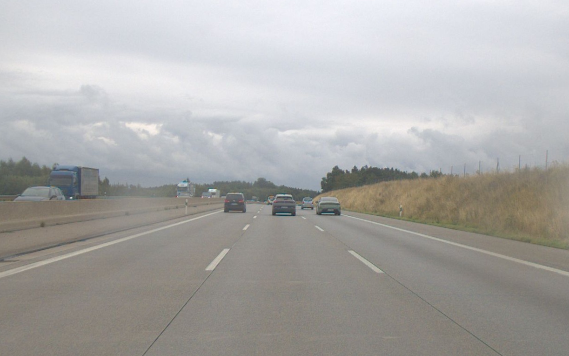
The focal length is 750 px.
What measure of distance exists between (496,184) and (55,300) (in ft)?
147

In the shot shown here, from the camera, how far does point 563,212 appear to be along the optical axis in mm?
34868

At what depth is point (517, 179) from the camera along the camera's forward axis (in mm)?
49270

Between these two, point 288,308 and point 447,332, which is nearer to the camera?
point 447,332

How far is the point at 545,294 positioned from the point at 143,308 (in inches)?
247

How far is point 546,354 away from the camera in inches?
291

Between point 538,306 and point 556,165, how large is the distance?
37.4 m

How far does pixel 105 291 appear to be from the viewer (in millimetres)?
11743

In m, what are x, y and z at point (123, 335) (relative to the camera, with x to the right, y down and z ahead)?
(-1.76, 1.64, 8.24)

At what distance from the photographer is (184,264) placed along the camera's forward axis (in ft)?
53.7

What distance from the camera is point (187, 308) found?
1017cm

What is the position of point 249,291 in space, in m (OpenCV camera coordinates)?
(-0.56, 1.72, 11.94)

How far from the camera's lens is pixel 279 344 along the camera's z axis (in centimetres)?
776

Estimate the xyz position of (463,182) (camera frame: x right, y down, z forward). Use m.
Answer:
(15.05, 0.37, 62.76)

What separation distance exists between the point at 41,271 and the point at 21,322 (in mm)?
6074

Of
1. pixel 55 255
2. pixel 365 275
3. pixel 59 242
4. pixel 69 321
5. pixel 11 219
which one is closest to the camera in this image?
pixel 69 321

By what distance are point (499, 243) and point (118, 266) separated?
558 inches

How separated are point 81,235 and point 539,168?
32028mm

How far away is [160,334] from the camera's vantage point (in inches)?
325

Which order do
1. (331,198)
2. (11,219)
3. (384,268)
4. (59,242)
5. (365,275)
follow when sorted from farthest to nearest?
(331,198)
(11,219)
(59,242)
(384,268)
(365,275)

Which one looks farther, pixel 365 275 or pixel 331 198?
pixel 331 198

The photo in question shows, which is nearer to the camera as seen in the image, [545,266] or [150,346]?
[150,346]

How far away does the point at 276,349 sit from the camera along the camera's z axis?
24.4 ft
